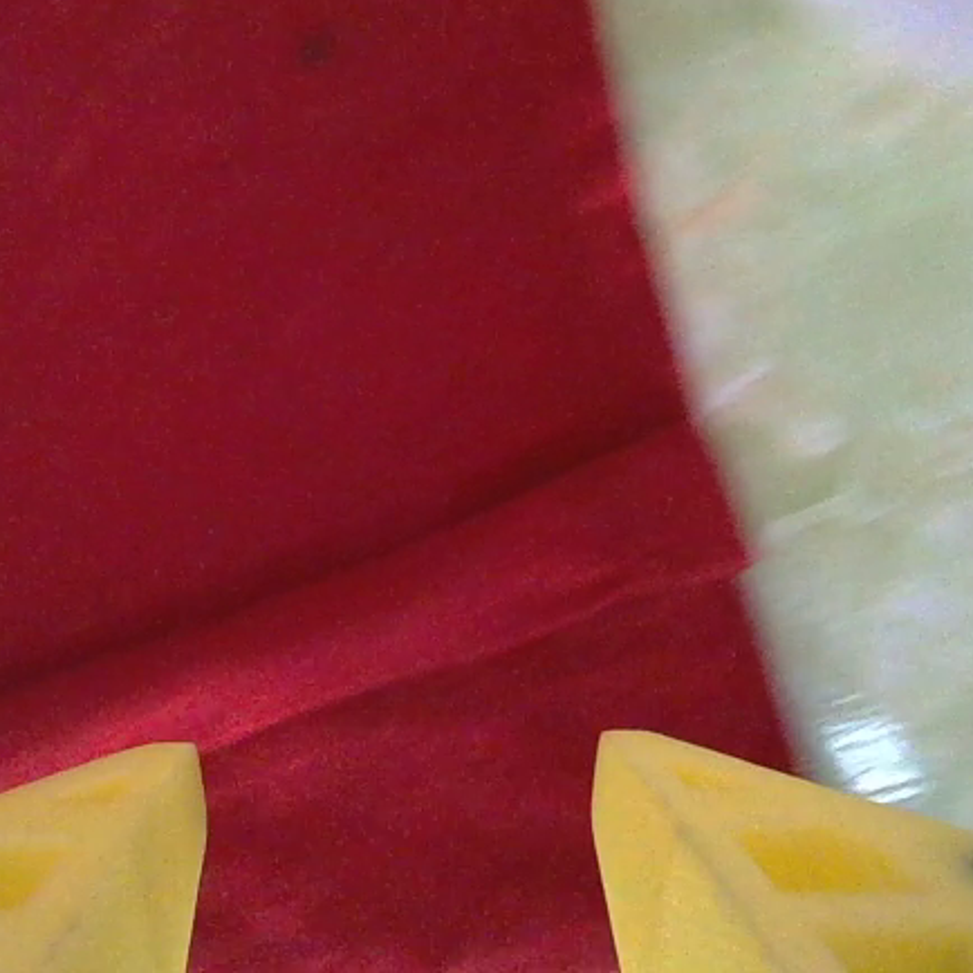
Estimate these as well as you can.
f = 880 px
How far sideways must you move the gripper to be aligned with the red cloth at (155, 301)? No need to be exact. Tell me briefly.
It comes to 54 millimetres left.
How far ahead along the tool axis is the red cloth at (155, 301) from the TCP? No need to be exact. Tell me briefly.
Around 127 millimetres to go.
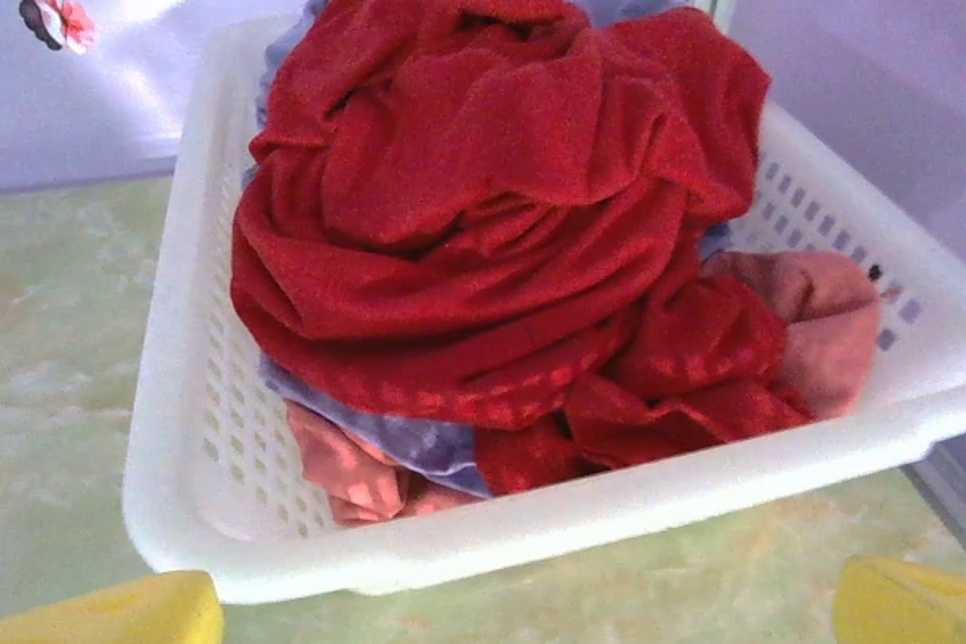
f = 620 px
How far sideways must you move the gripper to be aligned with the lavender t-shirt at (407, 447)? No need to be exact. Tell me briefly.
It comes to 41 millimetres left.
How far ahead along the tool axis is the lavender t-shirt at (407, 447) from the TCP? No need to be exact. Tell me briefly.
Around 123 millimetres to go.
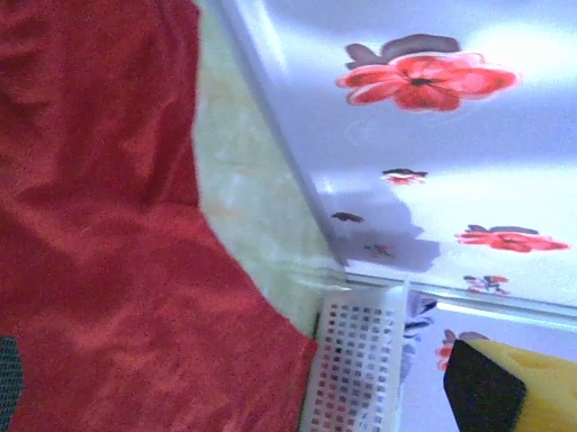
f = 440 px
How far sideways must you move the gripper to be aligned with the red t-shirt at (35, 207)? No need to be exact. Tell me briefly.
It comes to 67 millimetres left.
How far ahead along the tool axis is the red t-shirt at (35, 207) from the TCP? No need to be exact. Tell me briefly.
Around 58 millimetres to go.
